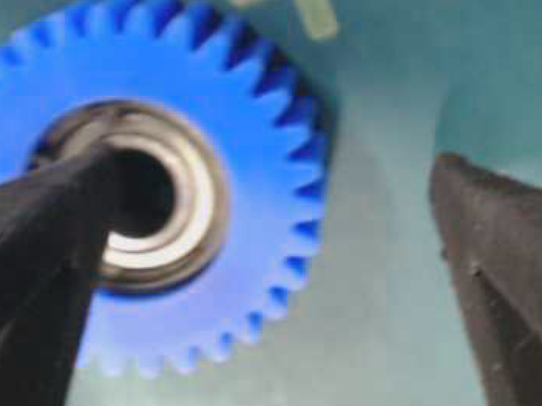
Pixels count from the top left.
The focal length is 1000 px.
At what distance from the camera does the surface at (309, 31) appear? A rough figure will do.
0.17 metres
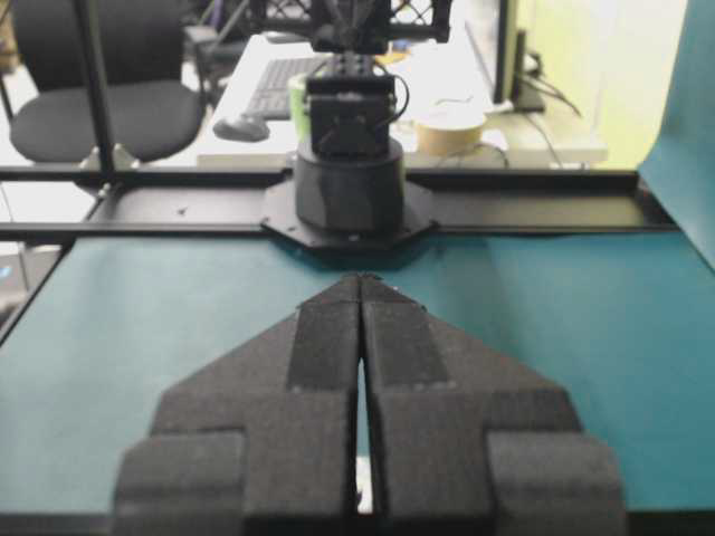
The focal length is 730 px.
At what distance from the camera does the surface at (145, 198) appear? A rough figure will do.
0.73 metres
